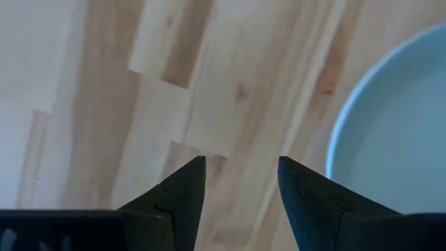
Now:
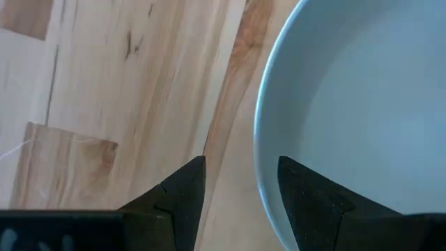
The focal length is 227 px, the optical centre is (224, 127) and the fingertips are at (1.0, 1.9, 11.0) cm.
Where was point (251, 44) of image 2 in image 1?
[324, 92]
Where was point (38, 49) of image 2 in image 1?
[183, 95]
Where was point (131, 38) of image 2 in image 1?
[242, 87]
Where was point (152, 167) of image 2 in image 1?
[247, 176]
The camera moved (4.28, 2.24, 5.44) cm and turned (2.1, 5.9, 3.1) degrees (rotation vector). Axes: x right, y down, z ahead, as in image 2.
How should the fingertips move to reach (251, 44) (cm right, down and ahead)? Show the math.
Match in image 1: (324, 92)
Lens distortion: small
Corrected for the turn = (324, 92) rotated by (-2.1, -5.9, -3.1) degrees = (295, 97)
Shift in y = 97 − 44 = 53 px
Pixels from centre = 97 − 127 = -30 px
Depth = (focal length × move down − pixels from centre × move ahead) ÷ shift = (227 × 2.24 − (-30) × 5.44) ÷ 53 = (508.48 − (-163.2)) ÷ 53 = 671.68 ÷ 53 = 12.7 cm
Right of the camera = (x − centre x) × depth ÷ focal length = (251 − 224) × 12.7 ÷ 227 = 1.5 cm
Down from the camera = (y − centre y) × depth ÷ focal length = (44 − 127) × 12.7 ÷ 227 = -4.6 cm
Offset = (right, down, depth) − fingertips = (1.5, -4.6, 12.7) − (1.0, 1.9, 11.0) = (0.5, -6.5, 1.7) cm
Between the fingers? no
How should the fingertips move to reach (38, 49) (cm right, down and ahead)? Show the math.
Match in image 1: (183, 95)
Lens distortion: small
Corrected for the turn = (183, 95) rotated by (-2.1, -5.9, -3.1) degrees = (157, 106)
Shift in x = 157 − 38 = 119 px
Pixels from centre = 157 − 224 = -67 px
Depth = (focal length × move right − pixels from centre × move ahead) ÷ shift = (227 × 4.28 − (-67) × 5.44) ÷ 119 = (971.56 − (-364.48)) ÷ 119 = 1336.04 ÷ 119 = 11.2 cm
Right of the camera ≈ -9.3 cm
Down from the camera ≈ -4.0 cm
Offset = (right, down, depth) − fingertips = (-9.3, -4.0, 11.2) − (1.0, 1.9, 11.0) = (-10.3, -5.9, 0.2) cm
Between the fingers? no
